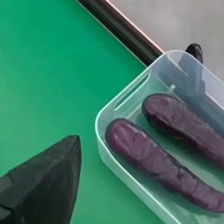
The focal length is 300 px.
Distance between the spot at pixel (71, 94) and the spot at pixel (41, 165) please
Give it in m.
0.299
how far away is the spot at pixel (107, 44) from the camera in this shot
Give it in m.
0.411
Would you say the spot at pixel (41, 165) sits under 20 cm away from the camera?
Yes
